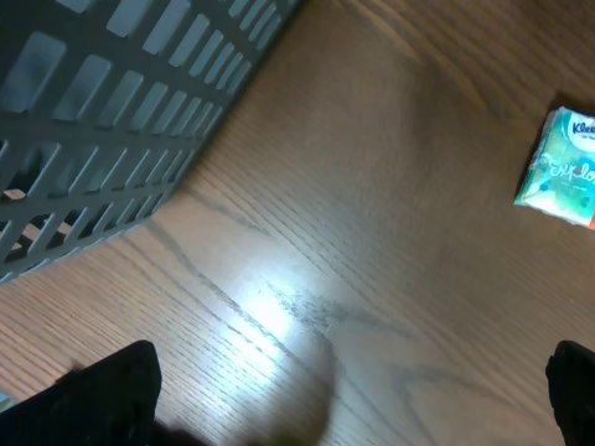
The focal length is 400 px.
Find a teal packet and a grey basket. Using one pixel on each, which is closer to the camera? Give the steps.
Teal packet: pixel (583, 143), depth ≈ 28.1 cm
Grey basket: pixel (97, 82), depth ≈ 15.1 cm
Comparison: 15.1 < 28.1
Answer: grey basket
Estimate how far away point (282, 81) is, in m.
0.315
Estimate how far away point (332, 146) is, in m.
0.319
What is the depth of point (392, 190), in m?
0.321
